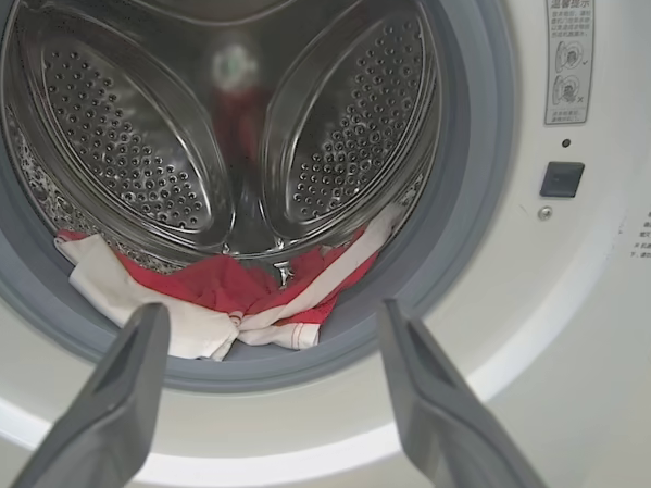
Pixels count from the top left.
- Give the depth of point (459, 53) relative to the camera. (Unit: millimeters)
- Seen from the camera, point (459, 53) lies at a depth of 264 mm.
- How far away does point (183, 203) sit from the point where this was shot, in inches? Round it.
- The depth of point (183, 203) is 23 in.
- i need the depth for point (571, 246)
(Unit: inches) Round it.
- From where the picture was taken, point (571, 246) is about 13 in away.
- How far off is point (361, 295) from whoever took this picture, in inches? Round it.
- In camera coordinates, point (361, 295) has a depth of 14 in.
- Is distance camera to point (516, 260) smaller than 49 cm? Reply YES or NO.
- YES
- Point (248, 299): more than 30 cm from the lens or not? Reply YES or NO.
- YES
